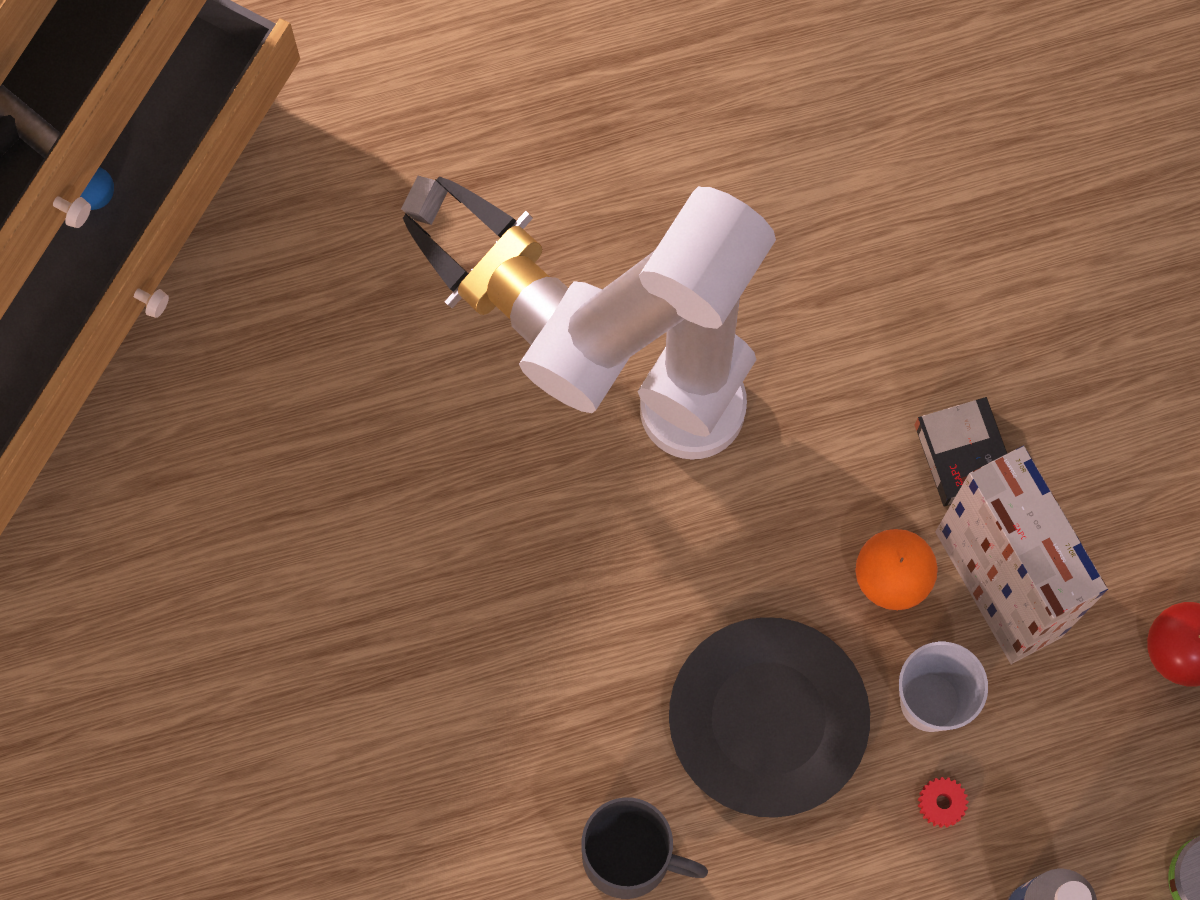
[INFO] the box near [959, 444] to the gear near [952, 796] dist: 0.34 m
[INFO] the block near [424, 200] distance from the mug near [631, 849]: 0.64 m
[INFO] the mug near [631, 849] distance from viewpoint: 2.31 m
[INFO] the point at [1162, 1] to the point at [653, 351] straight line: 0.66 m
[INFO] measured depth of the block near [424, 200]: 2.30 m
